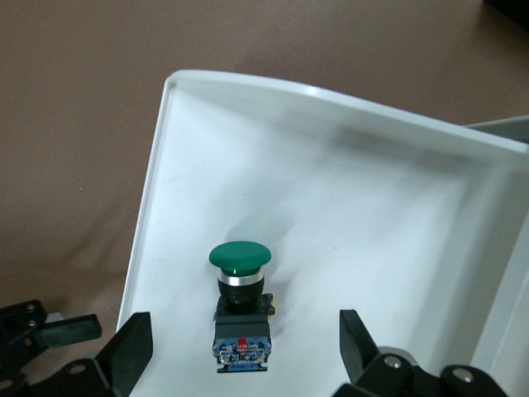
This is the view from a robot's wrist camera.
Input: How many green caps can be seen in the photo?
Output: One
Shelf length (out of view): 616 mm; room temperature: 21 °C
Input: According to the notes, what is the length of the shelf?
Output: 616 mm
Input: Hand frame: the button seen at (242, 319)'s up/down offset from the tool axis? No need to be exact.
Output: down: 2 centimeters
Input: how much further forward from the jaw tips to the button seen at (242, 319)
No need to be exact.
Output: approx. 4 centimeters
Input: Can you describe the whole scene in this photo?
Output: A push button with a green mushroom-shaped cap and a dark body lies in a white tray or bin. The tray rests on a plain brown surface. Black gripper parts reach in from the bottom left and bottom right of the view.
